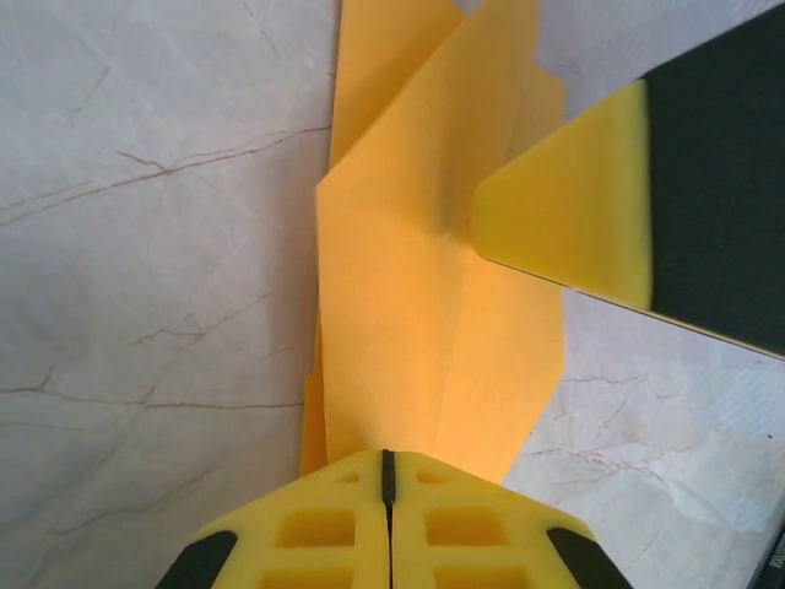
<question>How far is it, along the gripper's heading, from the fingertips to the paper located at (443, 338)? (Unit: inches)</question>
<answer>around 1.5in</answer>
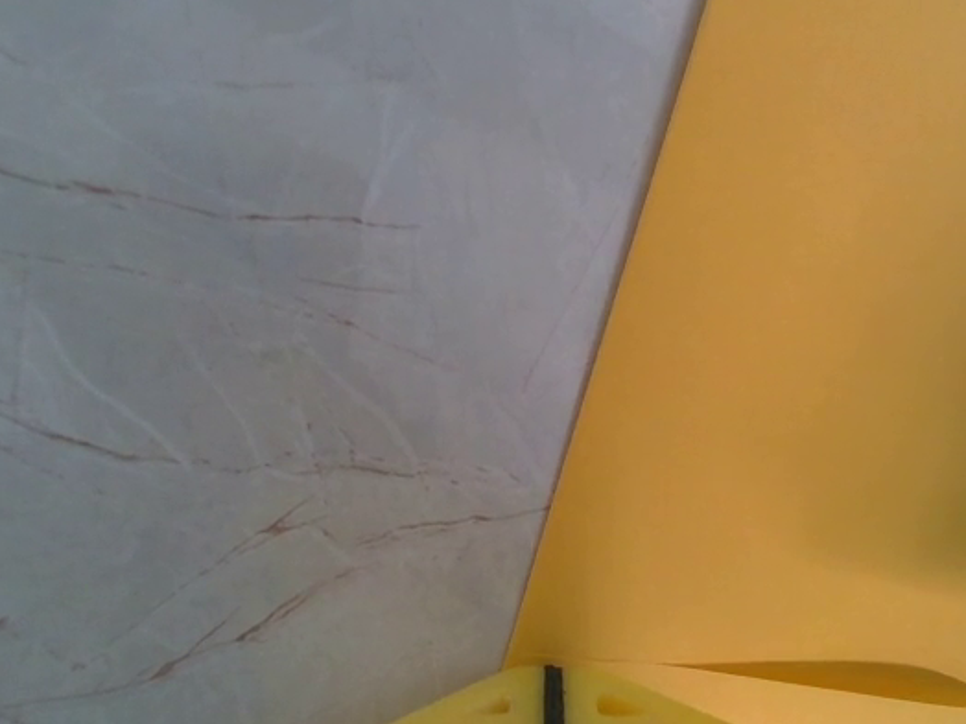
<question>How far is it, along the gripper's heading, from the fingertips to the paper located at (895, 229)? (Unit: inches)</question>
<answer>around 1.5in</answer>
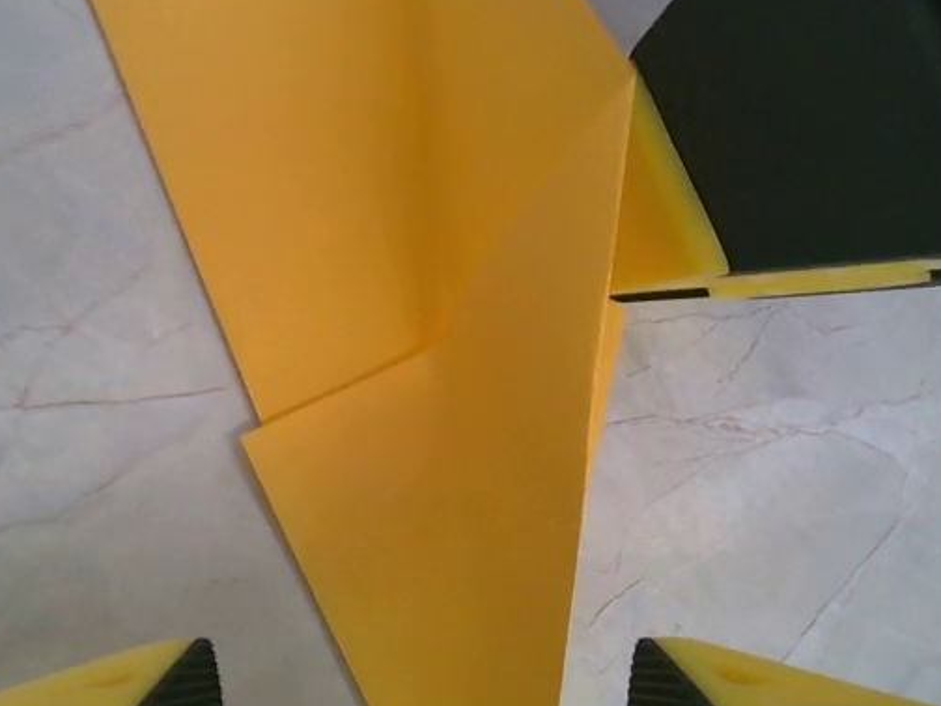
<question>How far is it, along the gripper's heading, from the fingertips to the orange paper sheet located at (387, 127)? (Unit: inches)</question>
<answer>around 3.8in</answer>
